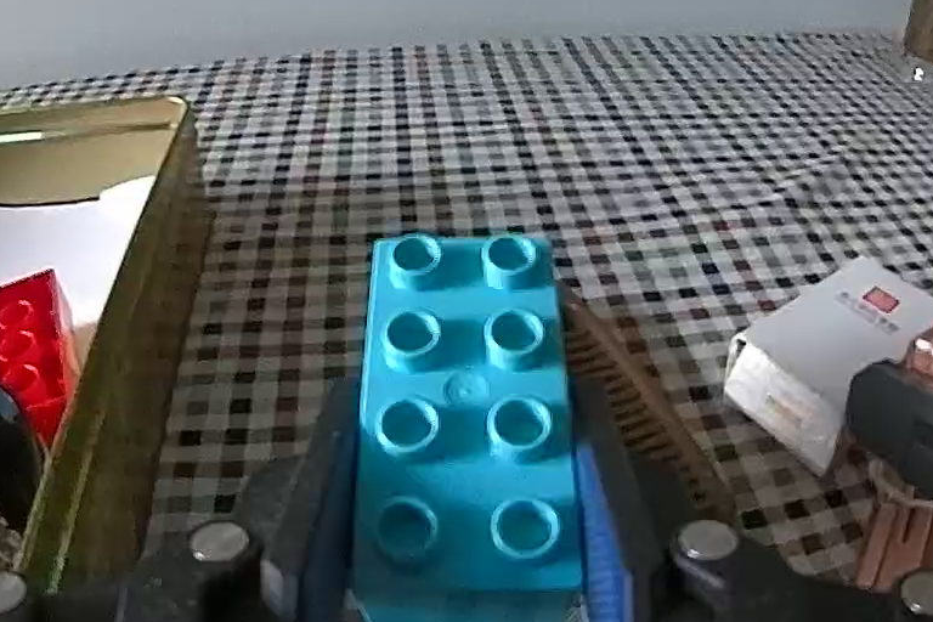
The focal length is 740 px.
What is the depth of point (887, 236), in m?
0.28
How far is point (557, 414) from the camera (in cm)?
10.2
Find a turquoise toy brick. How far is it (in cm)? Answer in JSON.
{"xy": [467, 487], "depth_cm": 9.5}
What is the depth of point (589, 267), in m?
0.26
